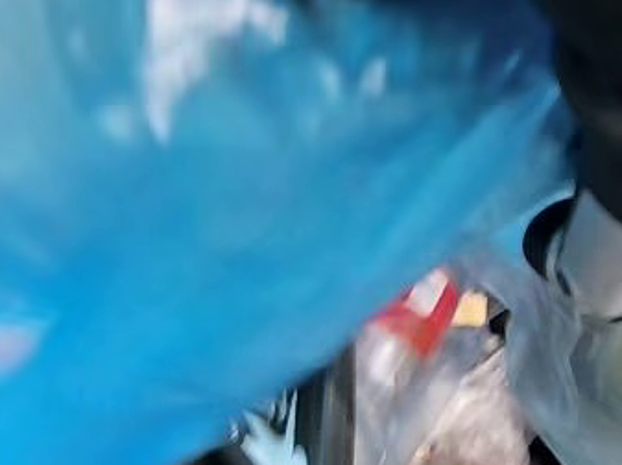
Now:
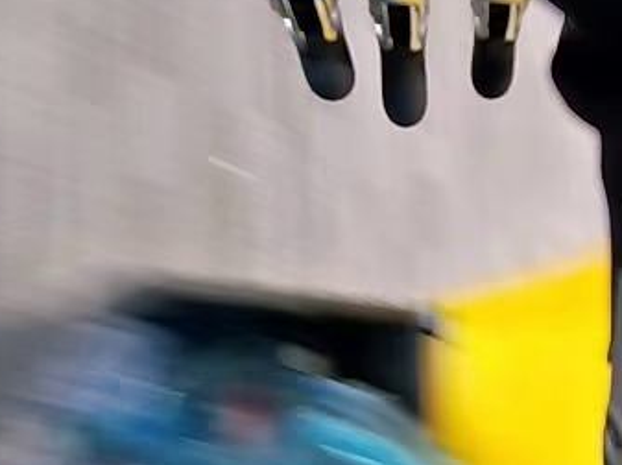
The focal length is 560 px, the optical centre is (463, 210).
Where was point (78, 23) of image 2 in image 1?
out of view
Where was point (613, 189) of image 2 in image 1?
on the gripper
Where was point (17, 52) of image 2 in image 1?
out of view
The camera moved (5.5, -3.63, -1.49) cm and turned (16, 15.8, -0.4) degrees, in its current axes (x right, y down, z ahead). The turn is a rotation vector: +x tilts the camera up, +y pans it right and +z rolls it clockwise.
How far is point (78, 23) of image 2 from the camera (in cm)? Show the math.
Match in image 1: out of view, so can't triangulate
Depth ≈ 61.7 cm
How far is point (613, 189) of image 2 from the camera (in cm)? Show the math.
Match in image 1: it moves with the camera, so can't triangulate
Depth ≈ 7.4 cm
